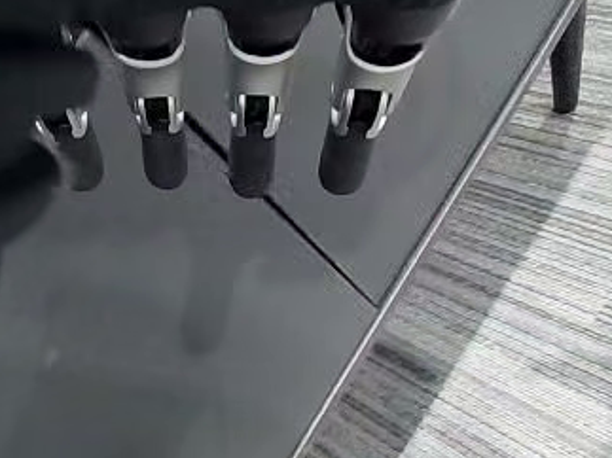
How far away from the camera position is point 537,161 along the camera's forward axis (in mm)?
757

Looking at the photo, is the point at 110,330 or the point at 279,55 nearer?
the point at 279,55

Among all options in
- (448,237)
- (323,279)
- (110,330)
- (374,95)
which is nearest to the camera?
(374,95)

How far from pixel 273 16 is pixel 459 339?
63.8cm

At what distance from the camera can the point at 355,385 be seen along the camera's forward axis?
28.63 inches

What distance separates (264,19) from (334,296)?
32.0cm

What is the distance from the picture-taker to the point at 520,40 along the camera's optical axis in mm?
497

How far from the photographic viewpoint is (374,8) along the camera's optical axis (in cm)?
9.3

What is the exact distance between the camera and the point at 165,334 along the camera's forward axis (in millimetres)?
304

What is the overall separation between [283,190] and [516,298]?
1.436 ft

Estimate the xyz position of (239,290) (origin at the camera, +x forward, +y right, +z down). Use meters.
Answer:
(0.342, -0.038, 0.035)

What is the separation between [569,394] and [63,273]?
55.4 cm

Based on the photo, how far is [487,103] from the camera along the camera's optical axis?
0.496m

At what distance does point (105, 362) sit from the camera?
27.7cm

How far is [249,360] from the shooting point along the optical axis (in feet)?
1.221

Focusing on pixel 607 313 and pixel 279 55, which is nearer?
pixel 279 55

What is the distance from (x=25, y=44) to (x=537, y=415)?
26.15 inches

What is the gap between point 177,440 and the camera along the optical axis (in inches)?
13.44

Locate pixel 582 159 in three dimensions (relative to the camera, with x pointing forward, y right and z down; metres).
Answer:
(0.737, 0.296, -0.069)

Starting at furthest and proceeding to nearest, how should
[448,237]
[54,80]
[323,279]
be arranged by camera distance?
[448,237]
[323,279]
[54,80]

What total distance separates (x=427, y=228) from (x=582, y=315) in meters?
0.262

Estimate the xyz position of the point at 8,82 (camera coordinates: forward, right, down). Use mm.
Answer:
(62, -31, -16)
